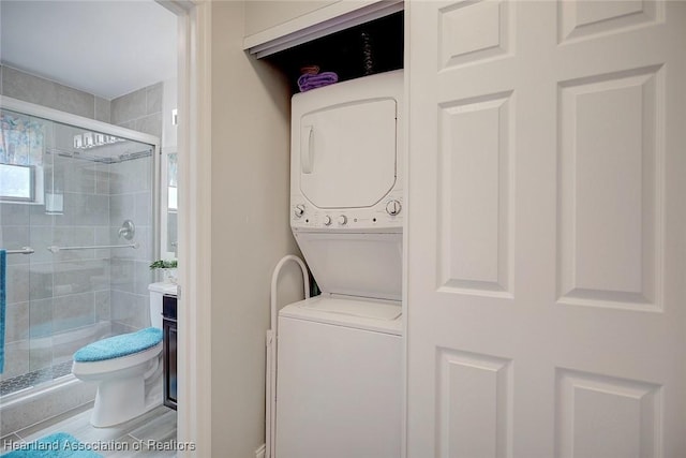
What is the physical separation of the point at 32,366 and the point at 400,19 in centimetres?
333

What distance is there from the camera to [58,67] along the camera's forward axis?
248 centimetres

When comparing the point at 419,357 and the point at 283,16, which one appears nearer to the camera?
the point at 419,357

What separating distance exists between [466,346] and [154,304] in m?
2.18

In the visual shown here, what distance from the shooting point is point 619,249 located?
844 mm

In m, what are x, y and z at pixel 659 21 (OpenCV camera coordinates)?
(0.79, -0.51, 0.80)

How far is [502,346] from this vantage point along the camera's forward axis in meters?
0.97

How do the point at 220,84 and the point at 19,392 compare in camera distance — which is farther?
the point at 19,392

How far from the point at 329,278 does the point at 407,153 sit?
844 millimetres

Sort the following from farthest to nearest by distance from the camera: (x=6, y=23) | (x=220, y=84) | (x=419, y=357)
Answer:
(x=6, y=23) → (x=220, y=84) → (x=419, y=357)

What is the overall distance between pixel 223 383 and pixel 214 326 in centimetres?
25

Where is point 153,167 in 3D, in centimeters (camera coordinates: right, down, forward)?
(-157, -51, 270)

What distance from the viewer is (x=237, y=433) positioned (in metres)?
1.44

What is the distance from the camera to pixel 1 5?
6.03ft

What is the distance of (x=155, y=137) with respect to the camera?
267cm

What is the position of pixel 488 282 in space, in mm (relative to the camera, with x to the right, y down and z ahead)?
(444, 164, 992)

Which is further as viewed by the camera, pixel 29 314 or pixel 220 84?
pixel 29 314

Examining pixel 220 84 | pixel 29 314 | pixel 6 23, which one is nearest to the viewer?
pixel 220 84

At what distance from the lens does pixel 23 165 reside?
234 cm

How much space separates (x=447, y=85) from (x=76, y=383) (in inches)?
118

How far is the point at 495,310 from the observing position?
0.98 meters

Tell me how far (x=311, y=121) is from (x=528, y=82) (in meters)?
0.94

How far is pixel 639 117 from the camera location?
823 mm
